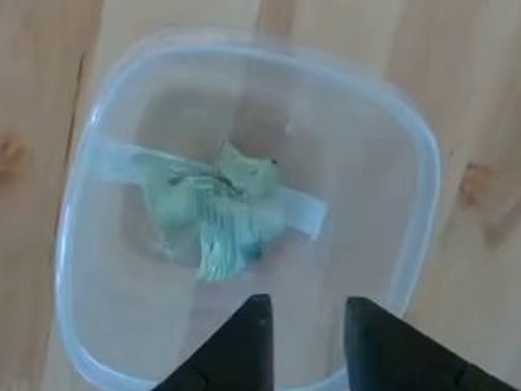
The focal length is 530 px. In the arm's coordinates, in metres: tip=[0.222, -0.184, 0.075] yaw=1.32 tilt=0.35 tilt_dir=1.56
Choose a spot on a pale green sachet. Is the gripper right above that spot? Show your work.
Pale green sachet: pixel (213, 203)
Spot straight below the gripper: (228, 237)
Error right in the image ≈ -0.005 m
Error up in the image ≈ 0.011 m
Image right, in the arm's axes = (cos(yaw), sin(yaw)) = (cos(1.32), sin(1.32)) = (0.248, 0.969)
Image up, in the arm's axes = (-sin(yaw), cos(yaw)) = (-0.969, 0.248)
Move = error right × image right + error up × image up = -0.005 × (0.248, 0.969) + 0.011 × (-0.969, 0.248) = (-0.012, -0.002) m
Target = tip + move = (0.222, -0.184) + (-0.012, -0.002) = (0.210, -0.186) m
Length of the move = √((-0.012)² + (-0.002)²) = 0.012 m
Lined up (within 0.02 m)? 0.012 < 0.02, so yes
